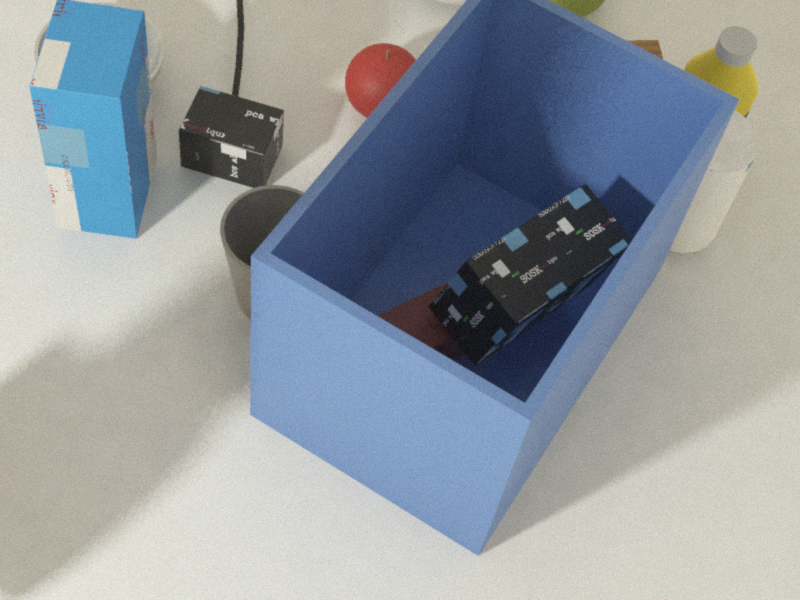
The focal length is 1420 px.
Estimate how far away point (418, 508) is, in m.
1.02
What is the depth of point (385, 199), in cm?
105.9
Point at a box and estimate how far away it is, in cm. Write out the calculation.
Location: (231, 137)
Edges: (182, 123), (279, 152)
Size in the image = √((279 - 182)² + (152 - 123)²) = 101 px
True size ≈ 8.3 cm
Distance = focal length × true size / size in the image = 1420 × 8.3 / 101 = 116.7 cm
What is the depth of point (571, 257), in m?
1.03
